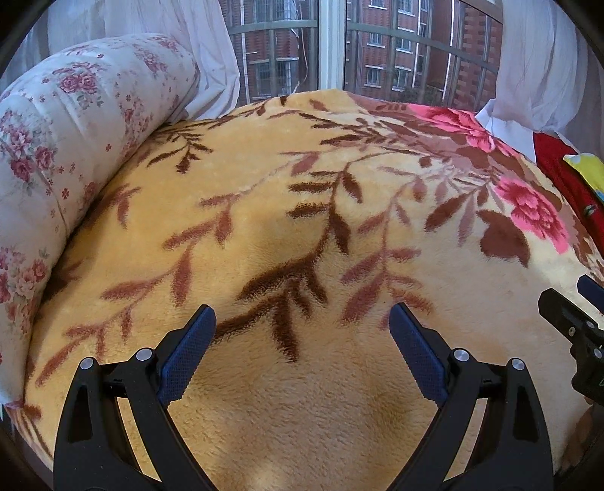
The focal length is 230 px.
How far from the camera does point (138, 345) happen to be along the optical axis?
114mm

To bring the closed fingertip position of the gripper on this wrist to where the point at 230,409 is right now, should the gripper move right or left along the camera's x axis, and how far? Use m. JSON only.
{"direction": "left", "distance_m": 0.037}

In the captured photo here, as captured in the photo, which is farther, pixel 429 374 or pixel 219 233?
pixel 219 233

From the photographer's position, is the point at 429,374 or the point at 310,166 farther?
the point at 310,166

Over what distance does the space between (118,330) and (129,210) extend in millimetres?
151

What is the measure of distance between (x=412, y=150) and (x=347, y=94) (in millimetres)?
216

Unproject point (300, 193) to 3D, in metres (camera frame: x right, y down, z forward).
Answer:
(-0.003, -0.051, 0.223)

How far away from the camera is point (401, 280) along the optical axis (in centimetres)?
16.7

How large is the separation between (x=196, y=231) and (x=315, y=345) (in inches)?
5.48

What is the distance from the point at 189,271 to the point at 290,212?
0.328 ft

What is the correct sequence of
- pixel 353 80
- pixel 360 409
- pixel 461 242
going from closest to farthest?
pixel 360 409
pixel 461 242
pixel 353 80

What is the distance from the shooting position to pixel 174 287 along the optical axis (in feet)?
0.508

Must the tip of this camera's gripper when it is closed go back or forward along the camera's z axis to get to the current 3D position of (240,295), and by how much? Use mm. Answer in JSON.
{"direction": "forward", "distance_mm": 24}

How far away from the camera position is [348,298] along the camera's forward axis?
0.511 feet

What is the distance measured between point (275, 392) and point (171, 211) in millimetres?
193

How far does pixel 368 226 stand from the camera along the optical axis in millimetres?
201

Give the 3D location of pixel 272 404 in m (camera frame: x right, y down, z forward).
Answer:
(-0.016, 0.080, 0.097)

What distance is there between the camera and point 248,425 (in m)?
0.087

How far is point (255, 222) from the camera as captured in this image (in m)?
0.199

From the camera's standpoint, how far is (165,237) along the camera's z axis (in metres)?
0.186

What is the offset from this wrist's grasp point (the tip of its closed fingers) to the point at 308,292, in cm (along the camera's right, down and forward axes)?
(0.4, -0.2, 2.7)

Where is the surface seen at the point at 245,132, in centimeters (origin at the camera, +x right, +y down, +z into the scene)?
(-9.7, -18.9, 34.6)

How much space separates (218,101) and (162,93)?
0.153 m

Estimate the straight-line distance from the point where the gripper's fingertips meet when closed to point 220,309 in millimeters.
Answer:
58

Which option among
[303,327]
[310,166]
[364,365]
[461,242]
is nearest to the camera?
[364,365]

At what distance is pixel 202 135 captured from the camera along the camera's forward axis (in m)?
0.349
